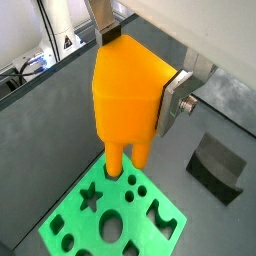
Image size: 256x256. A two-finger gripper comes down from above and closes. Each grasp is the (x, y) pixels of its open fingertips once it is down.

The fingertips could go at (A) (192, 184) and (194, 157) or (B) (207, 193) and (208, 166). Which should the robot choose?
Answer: B

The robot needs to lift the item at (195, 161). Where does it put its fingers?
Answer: [[208, 193], [213, 170]]

